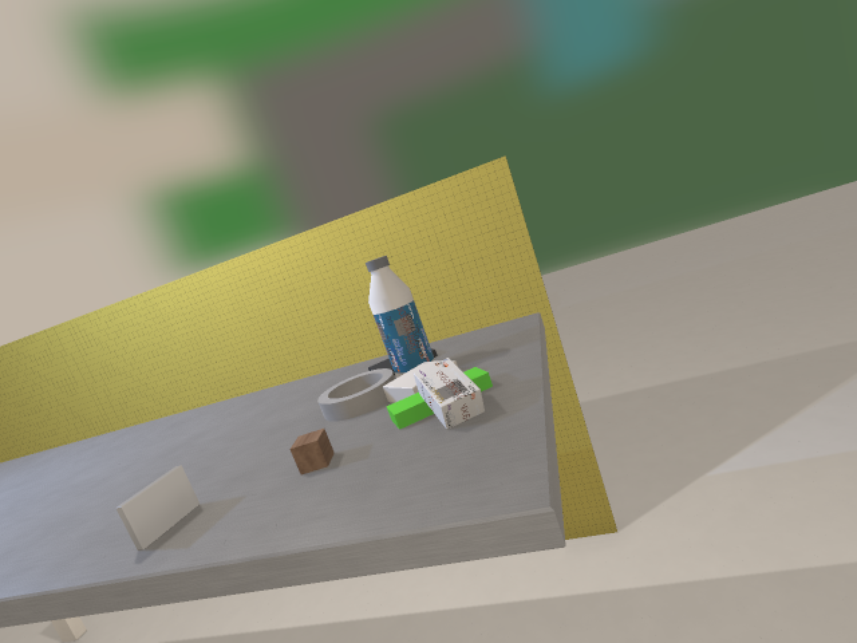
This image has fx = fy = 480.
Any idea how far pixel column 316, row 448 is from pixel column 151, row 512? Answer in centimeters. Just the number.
15.7
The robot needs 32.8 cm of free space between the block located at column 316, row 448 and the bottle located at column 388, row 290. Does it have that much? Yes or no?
no
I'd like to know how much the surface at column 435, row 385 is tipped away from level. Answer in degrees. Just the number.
18
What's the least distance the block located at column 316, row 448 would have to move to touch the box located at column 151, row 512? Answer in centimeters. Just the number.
11.1
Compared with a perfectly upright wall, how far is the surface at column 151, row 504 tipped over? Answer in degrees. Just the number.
0
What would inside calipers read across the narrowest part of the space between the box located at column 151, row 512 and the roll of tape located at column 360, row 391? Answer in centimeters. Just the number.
16.9
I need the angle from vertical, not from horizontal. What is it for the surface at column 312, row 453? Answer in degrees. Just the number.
0
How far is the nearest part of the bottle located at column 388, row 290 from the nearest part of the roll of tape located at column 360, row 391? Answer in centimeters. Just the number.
0.7
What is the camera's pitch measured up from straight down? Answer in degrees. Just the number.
80
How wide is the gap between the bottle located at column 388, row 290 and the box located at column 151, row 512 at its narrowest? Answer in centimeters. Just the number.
27.6
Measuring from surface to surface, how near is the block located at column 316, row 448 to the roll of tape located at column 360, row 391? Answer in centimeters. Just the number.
8.8
